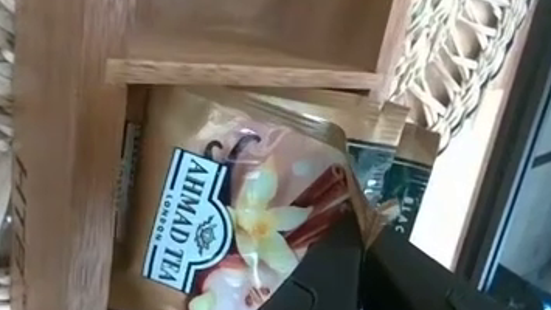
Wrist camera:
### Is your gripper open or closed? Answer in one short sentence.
My gripper looks mostly closed, with its black fingers close together.

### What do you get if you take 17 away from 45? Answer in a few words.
It's 28

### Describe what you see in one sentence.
Black gripper fingers are at an Ahmad Tea packet in a wooden compartment, with other packets behind it and woven material nearby.

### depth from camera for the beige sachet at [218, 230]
4.5 in

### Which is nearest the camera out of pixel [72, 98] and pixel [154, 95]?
Pixel [72, 98]

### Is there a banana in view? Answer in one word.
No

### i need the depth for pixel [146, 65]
3.6 in

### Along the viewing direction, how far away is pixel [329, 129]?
4.4 in

